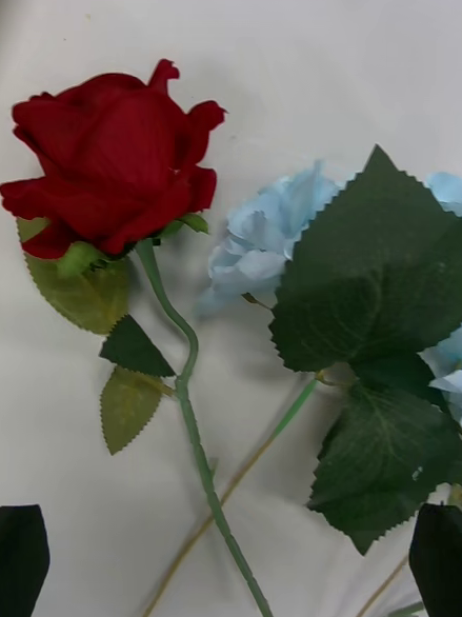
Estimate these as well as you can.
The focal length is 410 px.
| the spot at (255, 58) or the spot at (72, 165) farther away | The spot at (255, 58) |
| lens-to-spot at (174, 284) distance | 0.224 m |
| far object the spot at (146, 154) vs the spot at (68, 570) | The spot at (68, 570) |
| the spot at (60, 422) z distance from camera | 0.222 m |
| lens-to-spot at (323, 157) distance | 0.231 m |
